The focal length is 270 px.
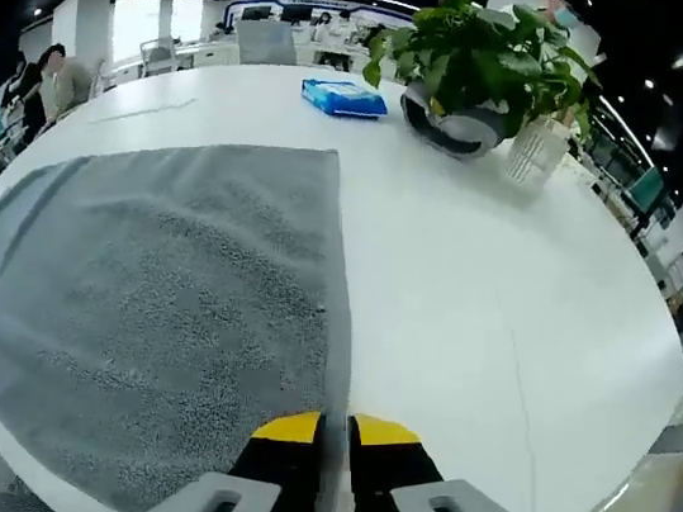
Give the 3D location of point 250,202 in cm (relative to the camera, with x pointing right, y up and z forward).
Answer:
(-7.3, 4.5, 20.6)

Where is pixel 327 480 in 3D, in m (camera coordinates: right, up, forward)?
(-0.005, -0.096, 0.085)

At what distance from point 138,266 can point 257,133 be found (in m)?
0.23

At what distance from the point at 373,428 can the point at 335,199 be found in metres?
0.18

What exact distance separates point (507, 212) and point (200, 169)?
35.7 cm

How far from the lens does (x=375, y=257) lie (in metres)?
0.19

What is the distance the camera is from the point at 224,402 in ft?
0.34

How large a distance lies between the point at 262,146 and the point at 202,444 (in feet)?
0.94

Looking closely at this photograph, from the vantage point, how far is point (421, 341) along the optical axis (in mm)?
148

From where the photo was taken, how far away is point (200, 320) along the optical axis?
0.13 meters

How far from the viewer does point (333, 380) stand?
0.12 metres

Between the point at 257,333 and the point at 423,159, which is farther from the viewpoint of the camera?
the point at 423,159

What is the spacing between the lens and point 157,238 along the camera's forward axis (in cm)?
16.4

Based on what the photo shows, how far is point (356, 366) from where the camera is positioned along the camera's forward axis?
13.1cm

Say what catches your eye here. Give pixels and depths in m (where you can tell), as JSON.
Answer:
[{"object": "potted plant", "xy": [473, 53]}, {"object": "glass", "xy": [536, 155]}, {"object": "towel", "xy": [156, 281], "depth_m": 0.141}, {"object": "blue packet", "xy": [344, 96], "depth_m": 0.386}]

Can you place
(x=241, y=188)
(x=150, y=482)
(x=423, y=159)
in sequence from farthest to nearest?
(x=423, y=159)
(x=241, y=188)
(x=150, y=482)

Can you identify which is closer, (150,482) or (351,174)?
(150,482)

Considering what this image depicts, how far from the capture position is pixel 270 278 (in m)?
0.16
